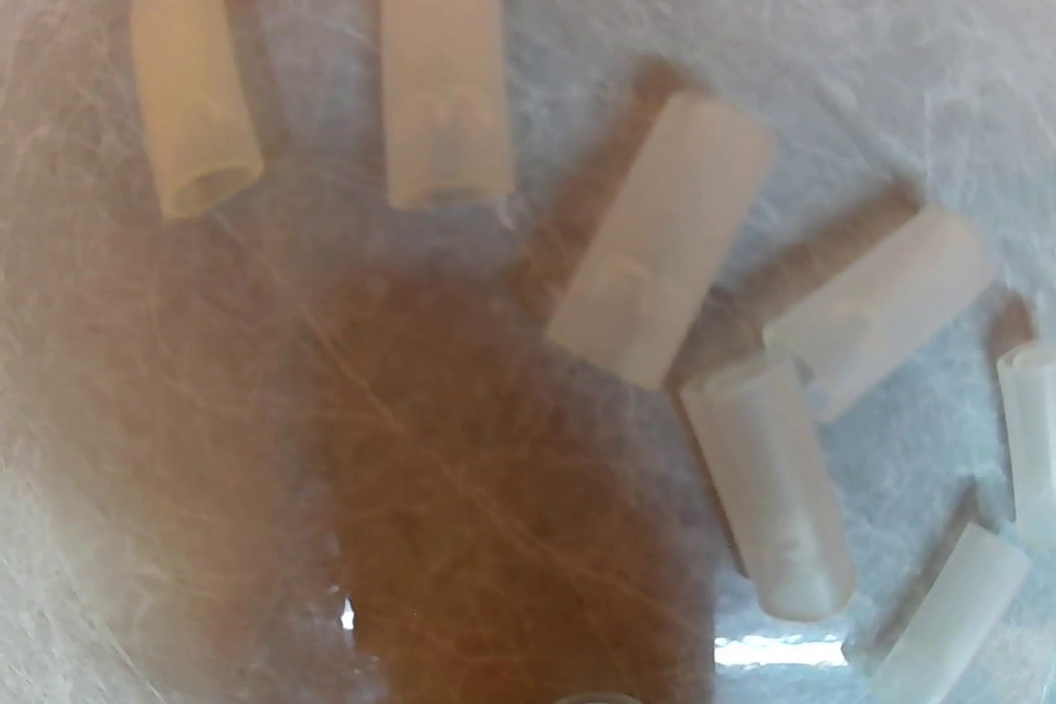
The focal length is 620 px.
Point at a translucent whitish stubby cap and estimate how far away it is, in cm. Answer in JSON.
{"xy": [647, 271], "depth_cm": 7.4}
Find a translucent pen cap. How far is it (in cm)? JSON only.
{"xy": [1037, 375], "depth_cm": 8.3}
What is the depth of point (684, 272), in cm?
7.4
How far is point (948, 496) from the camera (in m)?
0.092
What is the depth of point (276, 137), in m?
0.068
